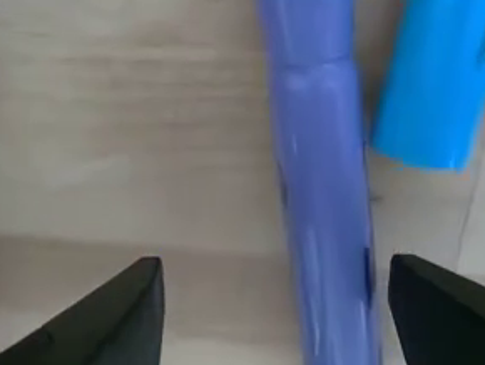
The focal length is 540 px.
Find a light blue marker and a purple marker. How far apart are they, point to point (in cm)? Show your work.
Light blue marker: pixel (464, 24), depth ≈ 8.9 cm
Purple marker: pixel (318, 241), depth ≈ 10.1 cm
Difference across the image ≈ 4.3 cm
Depth difference = 10.1 − 8.9 = 1.2 cm
Straight-line distance = √(difference across the image² + depth difference²) = √(4.3² + 1.2²) = 4.5 cm
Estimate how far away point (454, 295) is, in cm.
8.3
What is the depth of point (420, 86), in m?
0.095
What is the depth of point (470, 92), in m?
0.094
